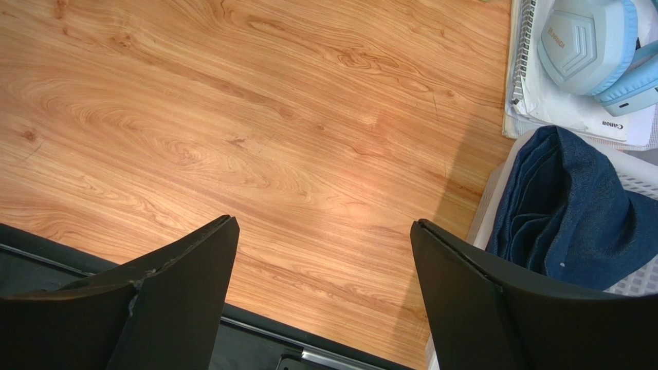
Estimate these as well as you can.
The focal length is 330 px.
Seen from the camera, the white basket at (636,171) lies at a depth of 358 millimeters.
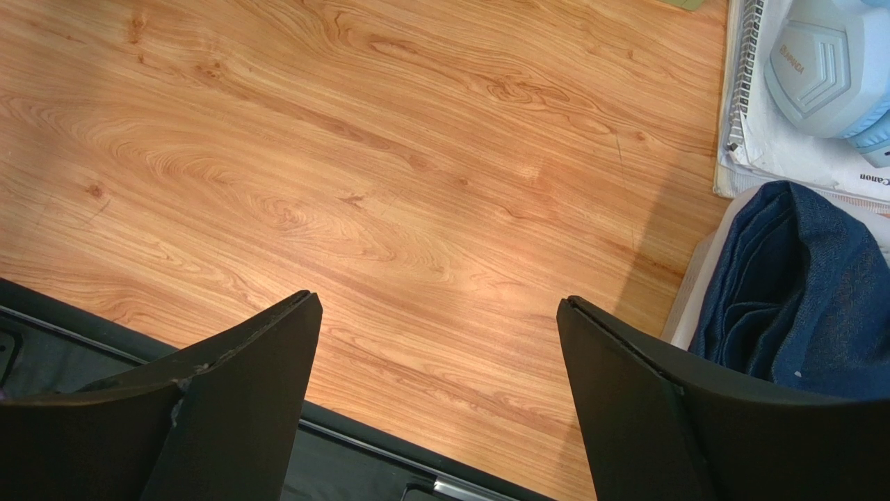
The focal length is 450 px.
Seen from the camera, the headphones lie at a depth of 360 millimeters.
